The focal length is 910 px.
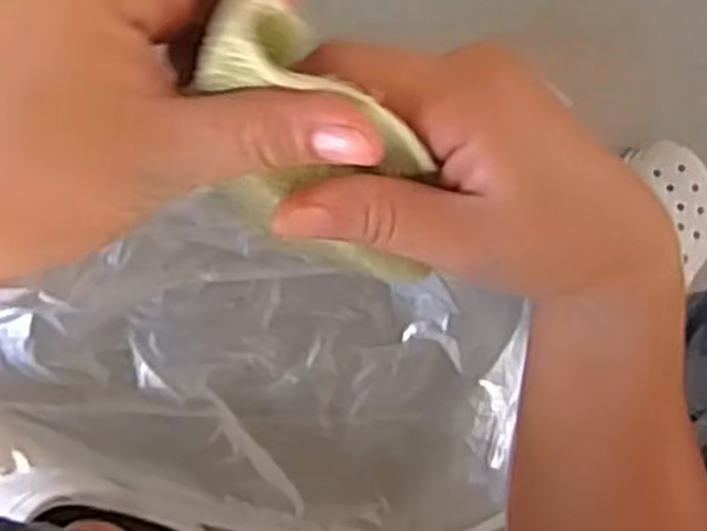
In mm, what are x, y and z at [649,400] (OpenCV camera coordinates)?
(109, 50, 324)

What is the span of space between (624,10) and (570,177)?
1.868ft

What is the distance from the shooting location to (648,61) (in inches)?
29.42

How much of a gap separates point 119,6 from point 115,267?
0.525 meters

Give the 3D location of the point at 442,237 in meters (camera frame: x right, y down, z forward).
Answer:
(0.025, -0.008, 0.244)

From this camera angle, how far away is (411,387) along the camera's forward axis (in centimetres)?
76.6

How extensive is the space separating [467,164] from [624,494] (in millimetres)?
180

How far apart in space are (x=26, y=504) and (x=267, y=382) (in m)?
0.185

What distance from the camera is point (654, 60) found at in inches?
29.40

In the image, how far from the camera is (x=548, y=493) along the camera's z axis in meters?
0.365

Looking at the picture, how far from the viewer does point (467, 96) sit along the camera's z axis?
0.231m

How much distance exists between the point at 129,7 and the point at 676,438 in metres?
0.254

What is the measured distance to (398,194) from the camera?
0.792ft

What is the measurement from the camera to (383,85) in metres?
0.232

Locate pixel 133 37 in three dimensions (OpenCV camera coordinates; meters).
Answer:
(-0.048, -0.052, 0.213)

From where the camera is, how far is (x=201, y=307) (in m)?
0.758

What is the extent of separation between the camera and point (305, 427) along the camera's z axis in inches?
30.02
